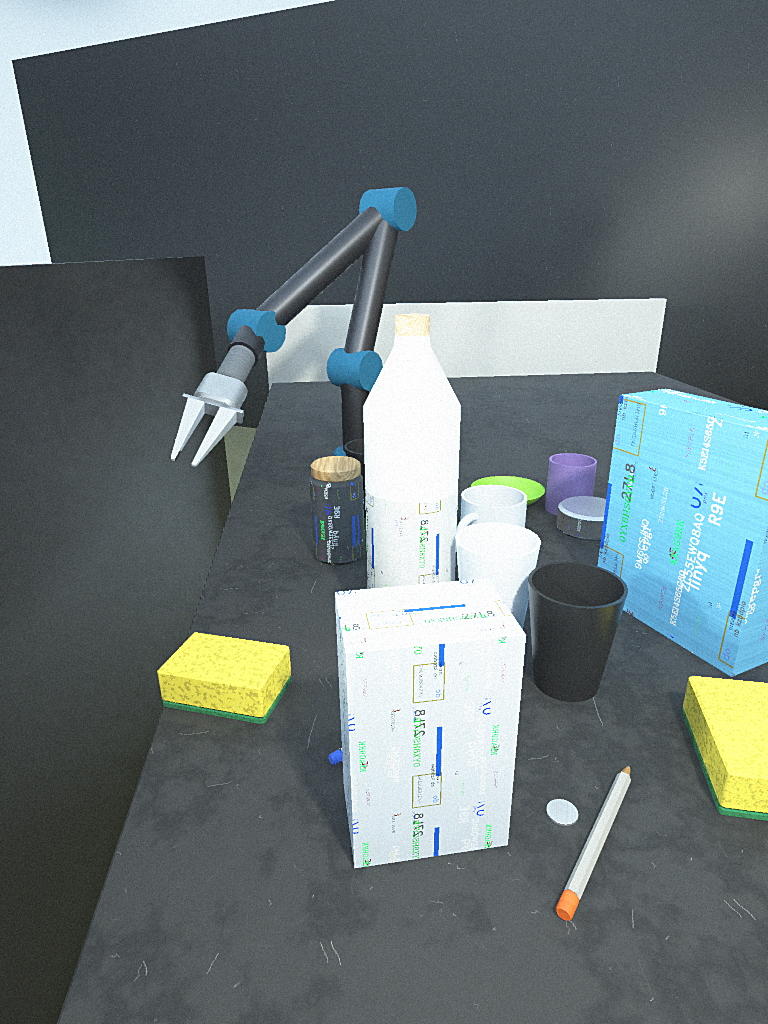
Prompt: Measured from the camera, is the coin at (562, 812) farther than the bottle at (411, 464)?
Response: no

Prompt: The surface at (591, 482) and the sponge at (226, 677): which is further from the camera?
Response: the surface at (591, 482)

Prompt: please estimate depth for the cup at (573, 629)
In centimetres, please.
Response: 51.2 centimetres

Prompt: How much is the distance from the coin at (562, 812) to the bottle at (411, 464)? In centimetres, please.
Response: 29.1 centimetres

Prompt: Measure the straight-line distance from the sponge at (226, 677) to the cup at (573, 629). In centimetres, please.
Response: 28.6 centimetres

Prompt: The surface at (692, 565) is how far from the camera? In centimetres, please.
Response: 59.5 centimetres

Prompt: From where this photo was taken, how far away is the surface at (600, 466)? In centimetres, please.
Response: 113.9 centimetres

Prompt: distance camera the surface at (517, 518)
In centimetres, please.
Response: 76.3 centimetres

